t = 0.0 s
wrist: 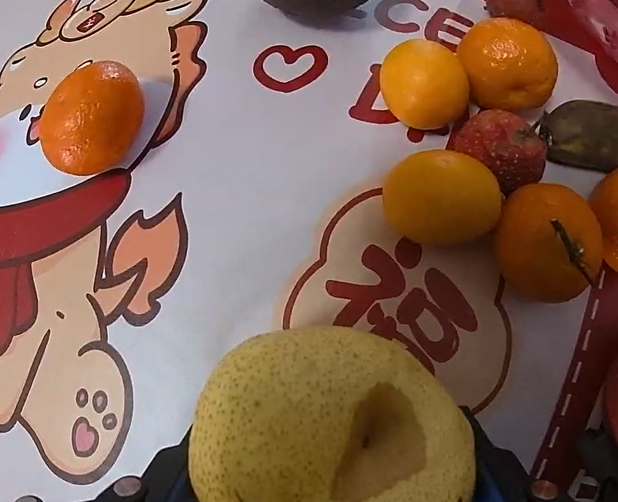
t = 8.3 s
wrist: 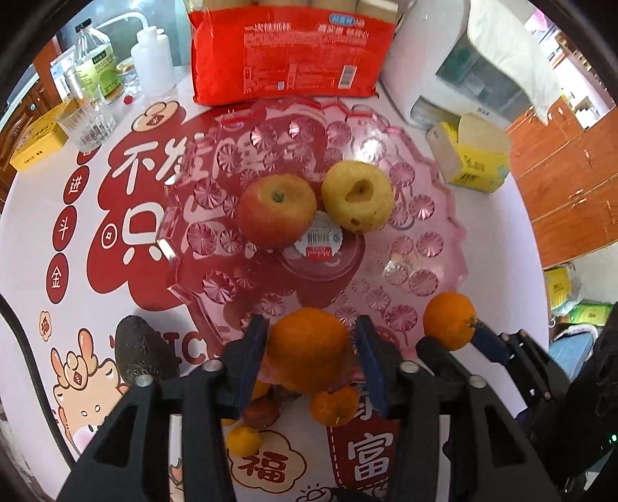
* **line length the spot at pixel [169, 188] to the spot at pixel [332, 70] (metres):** 0.27
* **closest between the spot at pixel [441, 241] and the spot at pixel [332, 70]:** spot at pixel [441, 241]
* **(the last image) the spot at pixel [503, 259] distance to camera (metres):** 0.30
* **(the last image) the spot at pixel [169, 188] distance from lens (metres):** 0.16
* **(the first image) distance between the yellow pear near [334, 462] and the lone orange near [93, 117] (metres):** 0.13
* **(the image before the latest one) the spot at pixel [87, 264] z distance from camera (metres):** 0.13
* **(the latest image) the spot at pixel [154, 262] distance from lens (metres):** 0.21
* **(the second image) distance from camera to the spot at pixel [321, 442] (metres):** 0.19
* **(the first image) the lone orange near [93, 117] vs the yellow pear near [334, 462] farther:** lone orange
